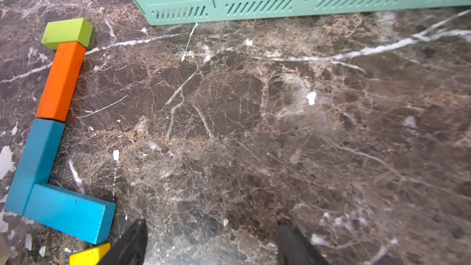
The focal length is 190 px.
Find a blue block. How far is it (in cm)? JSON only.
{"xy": [76, 214], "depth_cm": 17.1}
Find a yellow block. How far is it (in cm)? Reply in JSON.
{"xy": [84, 260], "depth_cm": 15.8}
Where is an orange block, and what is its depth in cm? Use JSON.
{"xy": [57, 94], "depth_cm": 21.3}
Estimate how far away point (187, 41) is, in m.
0.206
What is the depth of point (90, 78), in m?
0.227
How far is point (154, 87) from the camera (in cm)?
20.2
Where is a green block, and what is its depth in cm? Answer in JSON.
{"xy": [74, 30], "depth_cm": 23.2}
